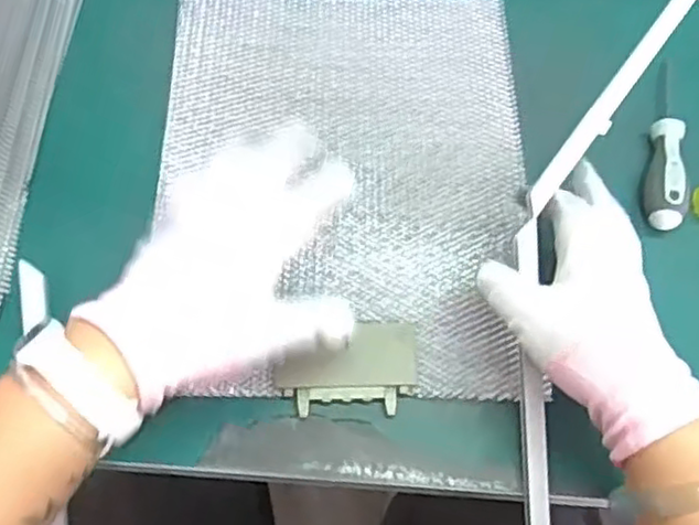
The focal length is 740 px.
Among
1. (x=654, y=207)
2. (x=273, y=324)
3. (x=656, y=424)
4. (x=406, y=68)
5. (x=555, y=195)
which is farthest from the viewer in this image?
(x=406, y=68)

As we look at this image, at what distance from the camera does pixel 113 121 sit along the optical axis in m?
0.55

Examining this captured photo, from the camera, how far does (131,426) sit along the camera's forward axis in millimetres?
341

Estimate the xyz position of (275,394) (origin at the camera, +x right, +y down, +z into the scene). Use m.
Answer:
(-0.044, 0.079, 0.441)

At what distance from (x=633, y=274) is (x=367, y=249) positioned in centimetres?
16.2

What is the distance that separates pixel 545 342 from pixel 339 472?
139 millimetres

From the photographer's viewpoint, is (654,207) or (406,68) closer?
(654,207)

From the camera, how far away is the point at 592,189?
18.02 inches

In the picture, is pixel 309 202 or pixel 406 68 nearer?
pixel 309 202

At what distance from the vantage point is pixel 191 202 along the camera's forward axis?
1.352ft

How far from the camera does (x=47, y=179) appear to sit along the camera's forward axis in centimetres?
52.0

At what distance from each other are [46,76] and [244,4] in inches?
6.20

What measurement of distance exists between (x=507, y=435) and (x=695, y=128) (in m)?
0.27

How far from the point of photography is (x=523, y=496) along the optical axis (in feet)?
1.40

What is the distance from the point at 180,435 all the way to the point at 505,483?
0.19 m

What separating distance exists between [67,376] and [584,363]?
0.25 meters

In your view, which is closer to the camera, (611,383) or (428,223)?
(611,383)

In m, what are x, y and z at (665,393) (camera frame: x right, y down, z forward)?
(0.155, 0.064, 0.370)

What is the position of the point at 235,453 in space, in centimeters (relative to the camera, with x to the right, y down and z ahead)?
(-6.7, 11.2, 43.0)

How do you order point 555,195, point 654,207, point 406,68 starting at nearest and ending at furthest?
point 555,195 < point 654,207 < point 406,68

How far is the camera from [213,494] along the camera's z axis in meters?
0.58

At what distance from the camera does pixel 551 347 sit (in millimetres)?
386

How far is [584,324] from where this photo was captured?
0.39m
